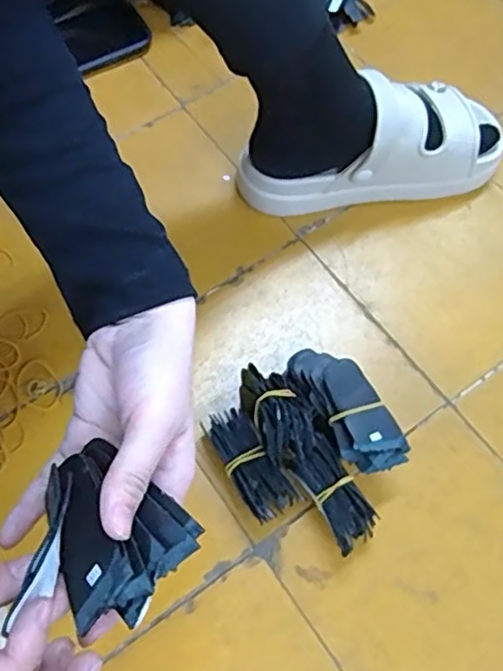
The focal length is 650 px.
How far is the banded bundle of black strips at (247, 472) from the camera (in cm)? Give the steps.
Edges: (216, 414), (280, 514)
Actual size ≈ 9.2 cm
Size in the image = √((280 - 216)² + (514 - 414)²) = 119 px
Distance = focal length · actual size / size in the image = 650 · 9.2 / 119 = 50.3 cm
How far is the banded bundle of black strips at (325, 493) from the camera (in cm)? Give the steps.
Edges: (303, 445), (365, 538)
Actual size ≈ 8.4 cm
Size in the image = √((365 - 303)² + (538 - 445)²) = 112 px
Distance = focal length · actual size / size in the image = 650 · 8.4 / 112 = 48.8 cm
